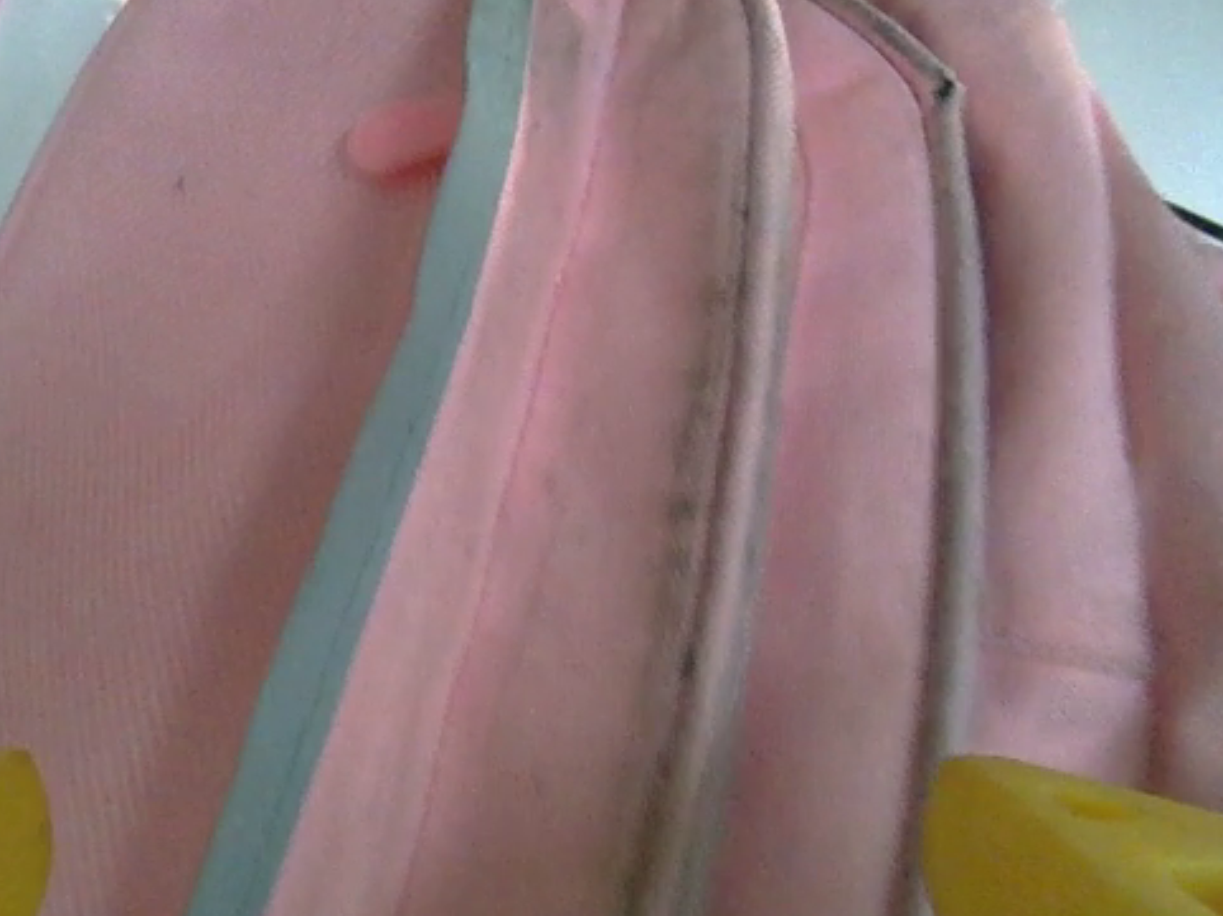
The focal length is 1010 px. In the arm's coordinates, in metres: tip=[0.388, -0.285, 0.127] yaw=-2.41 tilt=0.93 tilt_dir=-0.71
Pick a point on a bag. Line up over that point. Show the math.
Bag: at (485, 371)
Where the gripper would land: (521, 832)
Gap right in the picture ≈ -0.002 m
Gap up in the picture ≈ 0.059 m
Picture right, in the arm's axes = (cos(yaw), sin(yaw)) = (cos(-2.41), sin(-2.41)) = (-0.744, -0.668)
Picture up, in the arm's axes = (-sin(yaw), cos(yaw)) = (0.668, -0.744)
Move = gap right · picture right + gap up · picture up = -0.002 · (-0.744, -0.668) + 0.059 · (0.668, -0.744) = (0.041, -0.043) m
New position = tip + move = (0.388, -0.285) + (0.041, -0.043) = (0.429, -0.328) m
Distance to move = √(0.041² + (-0.043)²) = 0.059 m
Lined up already (within 0.02 m)? 0.059 ≥ 0.02, so no
